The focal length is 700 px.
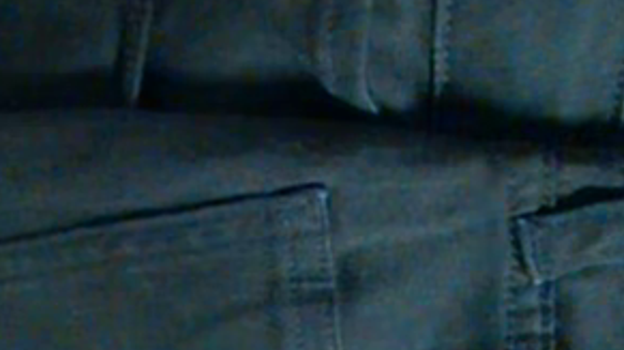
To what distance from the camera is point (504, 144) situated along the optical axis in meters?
0.17

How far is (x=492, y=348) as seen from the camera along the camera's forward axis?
0.18 metres

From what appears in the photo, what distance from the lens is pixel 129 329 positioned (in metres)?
0.17

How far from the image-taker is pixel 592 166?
0.552ft

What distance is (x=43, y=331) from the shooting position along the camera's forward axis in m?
0.17

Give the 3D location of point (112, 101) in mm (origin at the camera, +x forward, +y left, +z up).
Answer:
(166, 49, 18)

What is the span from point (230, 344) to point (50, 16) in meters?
0.09

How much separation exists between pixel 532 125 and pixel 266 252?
68 mm

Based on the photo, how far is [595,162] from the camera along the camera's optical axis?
0.552 ft

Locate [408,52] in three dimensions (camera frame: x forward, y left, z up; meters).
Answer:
(0.164, -0.021, 0.028)

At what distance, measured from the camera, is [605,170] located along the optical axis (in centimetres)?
16.8

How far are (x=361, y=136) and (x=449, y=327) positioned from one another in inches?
2.09

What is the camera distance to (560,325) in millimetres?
180

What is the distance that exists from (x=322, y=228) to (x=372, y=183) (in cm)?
1.6

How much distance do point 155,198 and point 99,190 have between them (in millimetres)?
14

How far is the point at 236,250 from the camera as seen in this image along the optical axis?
6.72 inches

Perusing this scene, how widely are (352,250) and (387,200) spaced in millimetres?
15

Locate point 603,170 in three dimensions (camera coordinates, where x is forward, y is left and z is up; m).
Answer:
(0.168, -0.064, 0.001)
